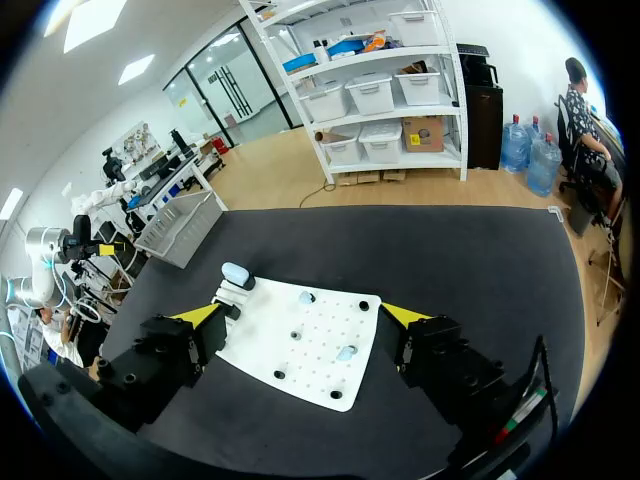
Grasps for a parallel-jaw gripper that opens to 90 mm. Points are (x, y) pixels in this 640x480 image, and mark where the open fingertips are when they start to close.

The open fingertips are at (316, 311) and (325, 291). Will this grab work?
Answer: No

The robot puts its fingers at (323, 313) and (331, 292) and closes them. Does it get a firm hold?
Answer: No

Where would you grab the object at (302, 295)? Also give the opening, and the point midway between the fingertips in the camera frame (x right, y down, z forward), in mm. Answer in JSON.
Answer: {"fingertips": [[303, 307], [312, 288]], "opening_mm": 33, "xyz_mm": [0, 94, 298]}

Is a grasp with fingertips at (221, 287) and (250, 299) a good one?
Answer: No

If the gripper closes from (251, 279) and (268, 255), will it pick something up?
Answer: No

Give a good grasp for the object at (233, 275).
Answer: [[234, 291], [248, 268]]

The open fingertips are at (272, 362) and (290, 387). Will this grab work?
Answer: Yes

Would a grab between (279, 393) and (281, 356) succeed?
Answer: Yes

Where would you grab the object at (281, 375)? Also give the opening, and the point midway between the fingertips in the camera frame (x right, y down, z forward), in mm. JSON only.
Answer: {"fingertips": [[278, 386], [283, 364]], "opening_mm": 33, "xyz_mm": [-35, 185, 230]}

